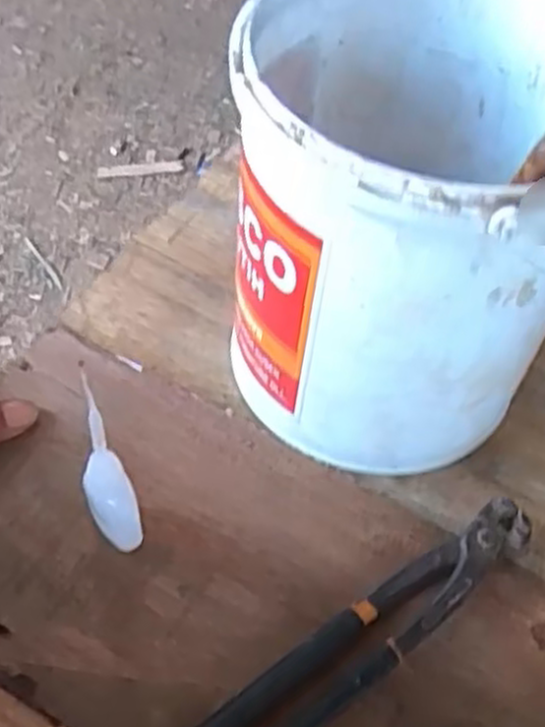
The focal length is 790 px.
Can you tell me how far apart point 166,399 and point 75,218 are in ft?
4.763

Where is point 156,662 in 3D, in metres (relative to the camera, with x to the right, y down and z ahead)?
(-0.056, 0.143, 0.361)

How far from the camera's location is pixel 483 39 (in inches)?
16.66

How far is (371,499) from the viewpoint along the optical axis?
0.429 m

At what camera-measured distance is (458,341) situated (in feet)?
1.155

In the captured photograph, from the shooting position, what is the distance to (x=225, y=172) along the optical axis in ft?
1.951

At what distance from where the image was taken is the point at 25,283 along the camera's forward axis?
5.544ft

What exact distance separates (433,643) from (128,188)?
5.586 feet

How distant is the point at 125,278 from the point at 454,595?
11.35 inches

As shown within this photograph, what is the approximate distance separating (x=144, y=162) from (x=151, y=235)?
1.502 m

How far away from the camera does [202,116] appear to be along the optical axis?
2062 millimetres

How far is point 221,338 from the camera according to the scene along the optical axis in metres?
0.494

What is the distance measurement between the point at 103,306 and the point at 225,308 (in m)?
0.076

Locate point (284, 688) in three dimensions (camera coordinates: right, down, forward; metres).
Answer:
(0.006, 0.152, 0.351)

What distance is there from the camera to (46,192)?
74.37 inches

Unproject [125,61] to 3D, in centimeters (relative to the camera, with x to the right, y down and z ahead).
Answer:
(-39.2, -78.9, 228.0)

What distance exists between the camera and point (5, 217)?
1828 mm

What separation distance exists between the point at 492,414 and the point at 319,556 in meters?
0.123
